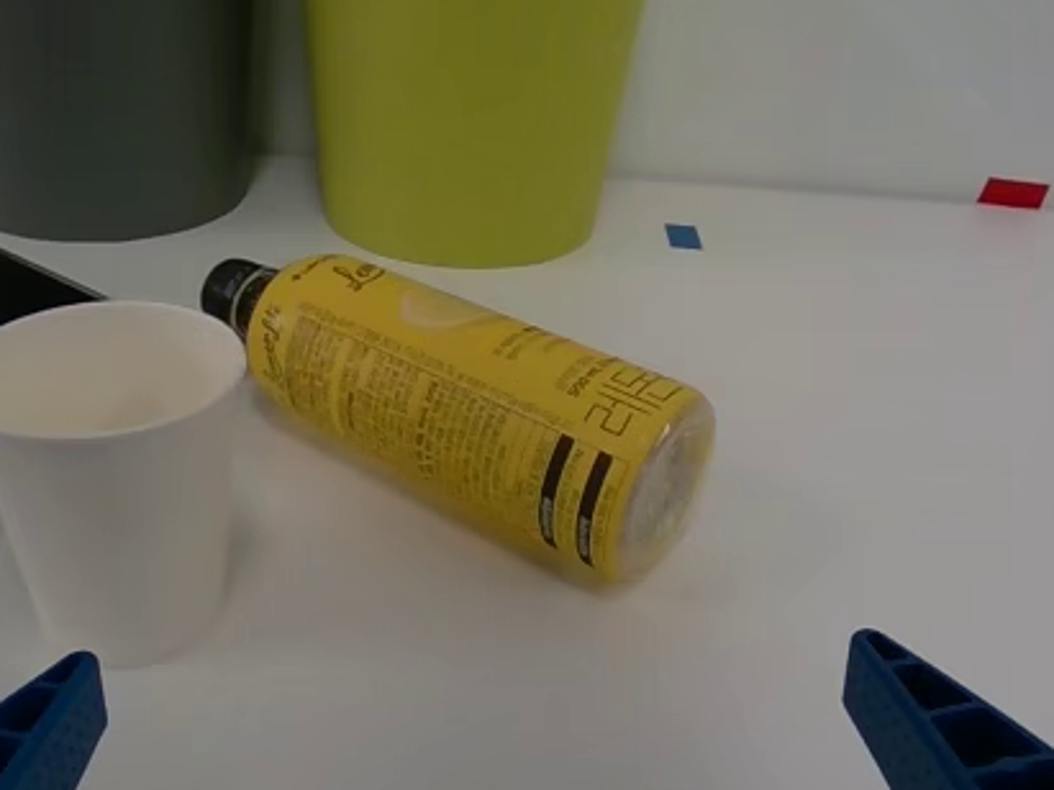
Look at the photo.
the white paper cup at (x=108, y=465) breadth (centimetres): 6.2
